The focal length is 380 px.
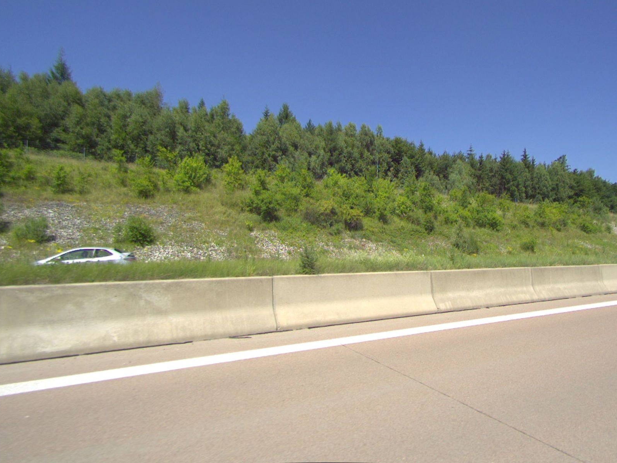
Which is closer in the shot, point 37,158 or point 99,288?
point 99,288

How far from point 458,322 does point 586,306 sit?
3926mm

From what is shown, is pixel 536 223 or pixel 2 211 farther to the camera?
pixel 536 223

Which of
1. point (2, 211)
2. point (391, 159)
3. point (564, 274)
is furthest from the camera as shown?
point (391, 159)

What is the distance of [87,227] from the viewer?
28352 millimetres

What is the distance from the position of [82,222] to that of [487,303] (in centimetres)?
2943

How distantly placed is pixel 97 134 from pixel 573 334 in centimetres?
5839

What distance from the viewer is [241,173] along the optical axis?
147 ft

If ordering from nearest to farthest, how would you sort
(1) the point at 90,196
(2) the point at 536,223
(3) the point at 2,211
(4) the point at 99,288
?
(4) the point at 99,288 < (3) the point at 2,211 < (1) the point at 90,196 < (2) the point at 536,223

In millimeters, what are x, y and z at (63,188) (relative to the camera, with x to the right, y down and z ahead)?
(-20322, -3397, 32945)

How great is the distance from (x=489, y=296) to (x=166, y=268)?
686cm

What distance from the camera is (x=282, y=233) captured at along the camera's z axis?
34694 millimetres

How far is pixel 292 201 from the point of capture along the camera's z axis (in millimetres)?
39088

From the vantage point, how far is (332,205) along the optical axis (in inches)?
1537

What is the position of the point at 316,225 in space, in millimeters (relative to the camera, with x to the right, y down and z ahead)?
(834, -541, 37931)

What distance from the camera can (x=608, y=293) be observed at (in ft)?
33.0

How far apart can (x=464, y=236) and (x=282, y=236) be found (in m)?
21.6

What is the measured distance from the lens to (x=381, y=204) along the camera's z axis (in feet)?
139

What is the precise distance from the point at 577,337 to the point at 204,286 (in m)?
5.70

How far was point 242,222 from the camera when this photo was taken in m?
34.5

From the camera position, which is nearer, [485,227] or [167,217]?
[167,217]

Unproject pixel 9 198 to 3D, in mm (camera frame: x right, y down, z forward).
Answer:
(-22229, -2331, 29660)

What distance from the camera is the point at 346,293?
6807 millimetres
